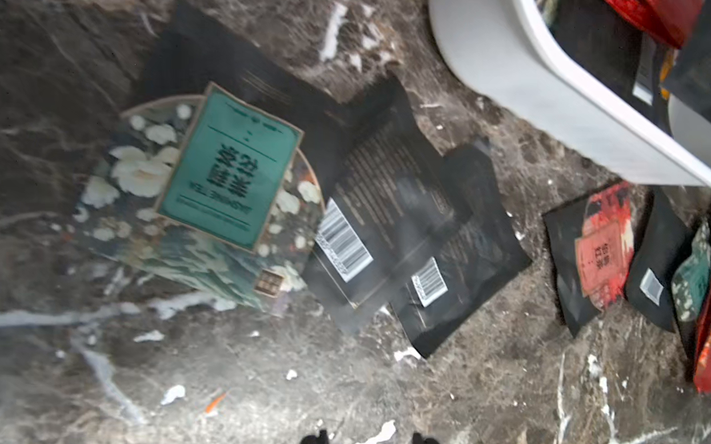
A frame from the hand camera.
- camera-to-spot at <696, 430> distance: 33.0 cm
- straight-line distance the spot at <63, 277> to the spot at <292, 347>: 8.4 cm
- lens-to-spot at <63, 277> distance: 13.2 cm
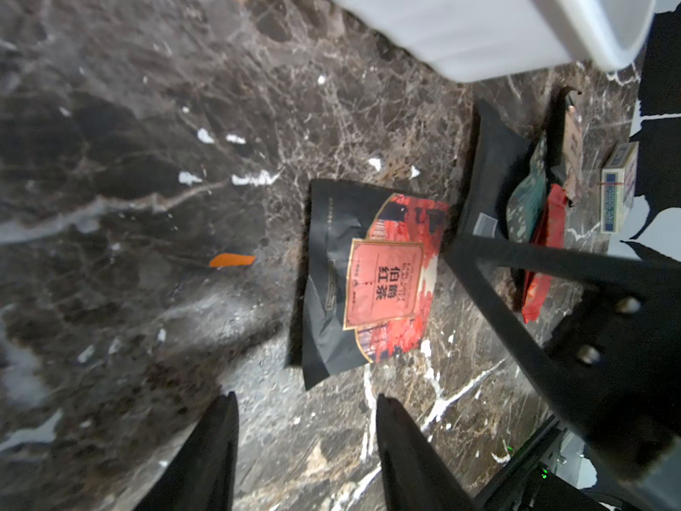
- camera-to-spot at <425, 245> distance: 15.9 cm
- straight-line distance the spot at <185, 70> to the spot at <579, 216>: 40.5 cm
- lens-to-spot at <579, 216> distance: 34.2 cm
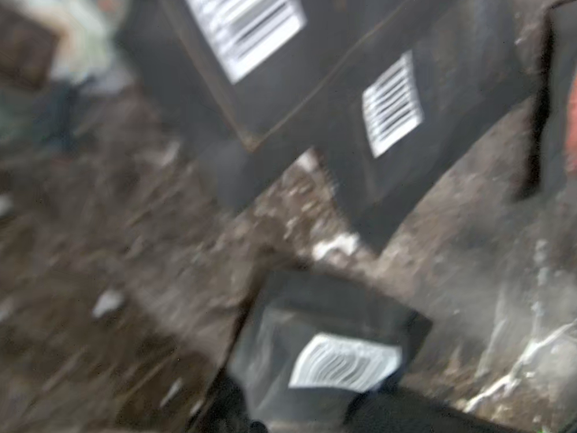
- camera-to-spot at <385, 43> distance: 9.7 cm
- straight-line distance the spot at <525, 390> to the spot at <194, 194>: 28.3 cm
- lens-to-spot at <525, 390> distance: 27.1 cm
